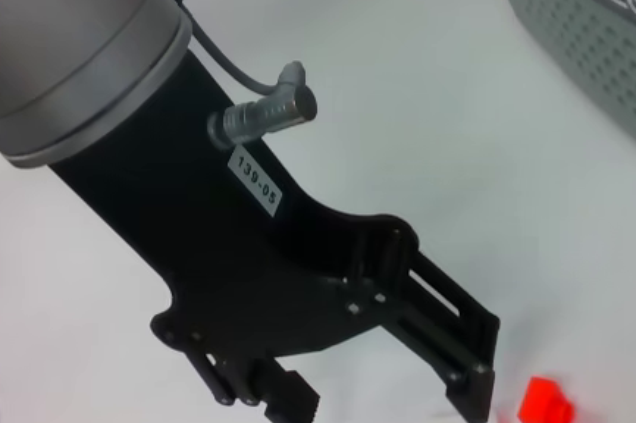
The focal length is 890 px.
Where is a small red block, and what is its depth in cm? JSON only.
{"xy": [545, 411], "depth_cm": 29.9}
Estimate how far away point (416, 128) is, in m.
0.438
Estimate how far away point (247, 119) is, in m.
0.227
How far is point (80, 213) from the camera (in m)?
0.530
